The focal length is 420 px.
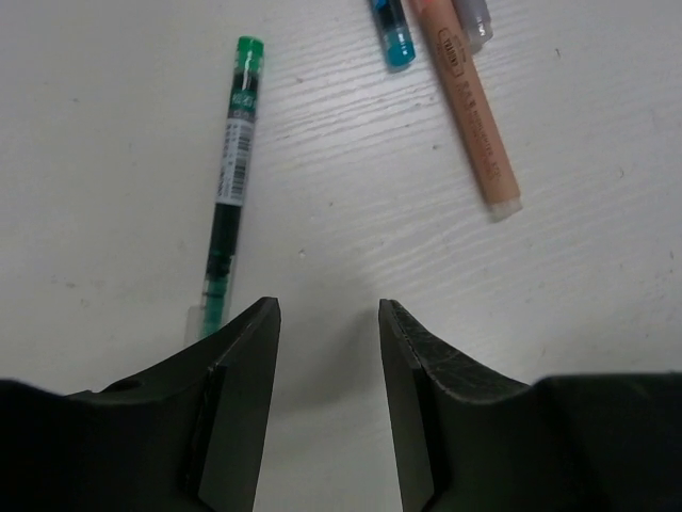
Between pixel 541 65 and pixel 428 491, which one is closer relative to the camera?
pixel 428 491

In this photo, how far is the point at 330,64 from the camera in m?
0.153

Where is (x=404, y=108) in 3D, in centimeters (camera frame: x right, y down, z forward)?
(2.3, -5.7, 15.6)

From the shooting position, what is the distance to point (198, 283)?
6.18 inches

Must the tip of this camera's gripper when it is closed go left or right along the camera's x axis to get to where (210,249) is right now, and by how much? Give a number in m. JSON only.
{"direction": "left", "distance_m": 0.042}

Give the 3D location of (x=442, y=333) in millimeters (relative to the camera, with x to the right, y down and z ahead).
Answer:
(39, 28, 164)

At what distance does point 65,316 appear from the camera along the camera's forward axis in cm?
15.6

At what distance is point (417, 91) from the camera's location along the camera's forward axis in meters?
0.155

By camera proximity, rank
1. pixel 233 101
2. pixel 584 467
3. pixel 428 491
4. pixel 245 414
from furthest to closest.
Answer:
1. pixel 233 101
2. pixel 245 414
3. pixel 428 491
4. pixel 584 467

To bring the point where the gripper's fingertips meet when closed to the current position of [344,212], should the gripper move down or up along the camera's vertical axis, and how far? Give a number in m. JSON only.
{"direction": "up", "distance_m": 0.035}

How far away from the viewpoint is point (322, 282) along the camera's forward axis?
0.159 meters

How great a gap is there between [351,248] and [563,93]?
0.330 feet

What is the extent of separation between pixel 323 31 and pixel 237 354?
4.78 inches

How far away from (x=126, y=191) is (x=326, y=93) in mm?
82

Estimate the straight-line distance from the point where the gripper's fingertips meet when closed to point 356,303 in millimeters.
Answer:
16

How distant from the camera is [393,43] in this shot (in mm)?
147

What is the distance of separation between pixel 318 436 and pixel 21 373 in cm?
11.5

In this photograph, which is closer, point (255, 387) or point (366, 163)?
point (255, 387)

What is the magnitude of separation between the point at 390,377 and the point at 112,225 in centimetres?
11.6

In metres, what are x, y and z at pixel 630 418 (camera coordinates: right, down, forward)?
(0.022, 0.012, 0.032)

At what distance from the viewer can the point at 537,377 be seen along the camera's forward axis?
16.7cm

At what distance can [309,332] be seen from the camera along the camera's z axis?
0.161 metres

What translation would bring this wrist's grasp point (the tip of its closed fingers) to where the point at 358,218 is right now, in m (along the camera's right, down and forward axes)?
(0.011, -0.033, 0.009)

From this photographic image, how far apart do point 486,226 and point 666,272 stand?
0.254 feet

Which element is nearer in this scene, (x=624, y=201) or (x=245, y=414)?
(x=245, y=414)

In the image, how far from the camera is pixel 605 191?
162 millimetres

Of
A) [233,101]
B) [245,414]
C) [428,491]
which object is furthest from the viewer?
[233,101]
